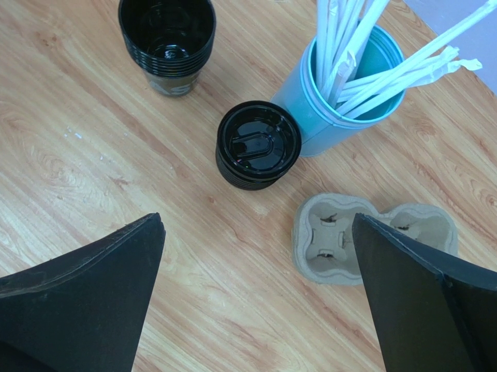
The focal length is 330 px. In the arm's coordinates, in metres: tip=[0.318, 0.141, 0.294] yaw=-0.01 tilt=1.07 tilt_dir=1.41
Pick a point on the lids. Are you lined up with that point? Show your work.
Lids: pixel (257, 144)
Where the gripper would land, going straight down: (205, 235)
Error right in the picture ≈ 0.048 m
Error up in the picture ≈ 0.096 m
Picture right, in the arm's axes = (cos(yaw), sin(yaw)) = (cos(-0.01), sin(-0.01)) = (1.000, -0.010)
Picture up, in the arm's axes = (-sin(yaw), cos(yaw)) = (0.010, 1.000)
Move = error right × picture right + error up × picture up = 0.048 × (1.000, -0.010) + 0.096 × (0.010, 1.000) = (0.049, 0.096) m
Target = tip + move = (0.318, 0.141) + (0.049, 0.096) = (0.367, 0.237) m
Length of the move = √(0.049² + 0.096²) = 0.108 m
Lined up (within 0.02 m)? 0.108 ≥ 0.02, so no
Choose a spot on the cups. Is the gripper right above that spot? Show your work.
Cups: pixel (166, 39)
Where the gripper would land, going straight down: (205, 235)
Error right in the picture ≈ -0.054 m
Error up in the picture ≈ 0.217 m
Picture right, in the arm's axes = (cos(yaw), sin(yaw)) = (cos(-0.01), sin(-0.01)) = (1.000, -0.010)
Picture up, in the arm's axes = (-sin(yaw), cos(yaw)) = (0.010, 1.000)
Move = error right × picture right + error up × picture up = -0.054 × (1.000, -0.010) + 0.217 × (0.010, 1.000) = (-0.052, 0.218) m
Target = tip + move = (0.318, 0.141) + (-0.052, 0.218) = (0.266, 0.359) m
Length of the move = √((-0.052)² + 0.218²) = 0.224 m
Lined up (within 0.02 m)? 0.224 ≥ 0.02, so no
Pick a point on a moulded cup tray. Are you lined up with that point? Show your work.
Moulded cup tray: pixel (327, 237)
Where the gripper would land, going straight down: (205, 235)
Error right in the picture ≈ 0.152 m
Error up in the picture ≈ -0.003 m
Picture right, in the arm's axes = (cos(yaw), sin(yaw)) = (cos(-0.01), sin(-0.01)) = (1.000, -0.010)
Picture up, in the arm's axes = (-sin(yaw), cos(yaw)) = (0.010, 1.000)
Move = error right × picture right + error up × picture up = 0.152 × (1.000, -0.010) + (-0.003) × (0.010, 1.000) = (0.152, -0.005) m
Target = tip + move = (0.318, 0.141) + (0.152, -0.005) = (0.470, 0.136) m
Length of the move = √(0.152² + (-0.005)²) = 0.152 m
Lined up (within 0.02 m)? 0.152 ≥ 0.02, so no
